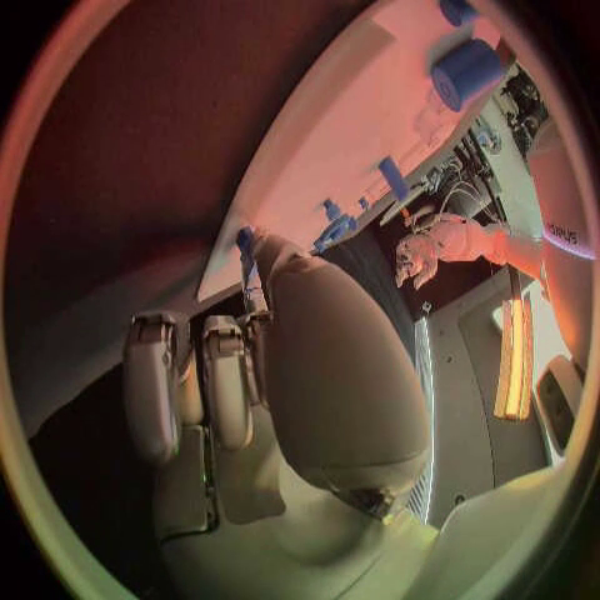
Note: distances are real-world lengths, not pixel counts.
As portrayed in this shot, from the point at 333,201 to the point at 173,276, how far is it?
0.154 m

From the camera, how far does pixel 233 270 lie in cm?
17.5

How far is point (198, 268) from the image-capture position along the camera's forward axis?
13.1 centimetres

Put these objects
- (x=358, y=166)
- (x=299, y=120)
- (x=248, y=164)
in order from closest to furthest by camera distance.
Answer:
(x=299, y=120), (x=248, y=164), (x=358, y=166)

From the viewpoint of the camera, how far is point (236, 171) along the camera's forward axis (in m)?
0.081

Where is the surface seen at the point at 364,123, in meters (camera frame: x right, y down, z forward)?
(0.038, -0.079, 0.070)

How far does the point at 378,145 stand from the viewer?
0.100 m

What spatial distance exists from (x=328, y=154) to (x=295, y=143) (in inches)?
0.99

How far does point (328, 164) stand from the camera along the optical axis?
9.1 cm

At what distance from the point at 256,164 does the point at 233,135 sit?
0.066 ft

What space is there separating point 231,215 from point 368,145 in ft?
0.338

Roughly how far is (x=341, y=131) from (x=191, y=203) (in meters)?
0.087

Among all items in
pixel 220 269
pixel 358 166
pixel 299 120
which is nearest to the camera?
pixel 299 120

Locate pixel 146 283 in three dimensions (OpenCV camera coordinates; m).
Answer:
(-0.109, -0.010, 0.095)

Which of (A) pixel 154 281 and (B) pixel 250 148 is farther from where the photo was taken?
(A) pixel 154 281

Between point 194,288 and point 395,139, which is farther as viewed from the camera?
point 194,288

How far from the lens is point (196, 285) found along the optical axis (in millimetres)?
153

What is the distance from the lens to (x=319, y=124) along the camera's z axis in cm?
5.9

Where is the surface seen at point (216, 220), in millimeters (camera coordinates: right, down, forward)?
(-54, -43, 103)

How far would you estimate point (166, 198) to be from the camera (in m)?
0.063

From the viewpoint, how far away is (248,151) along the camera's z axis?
7.4 cm

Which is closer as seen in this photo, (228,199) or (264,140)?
(264,140)

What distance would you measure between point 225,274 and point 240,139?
0.123 meters
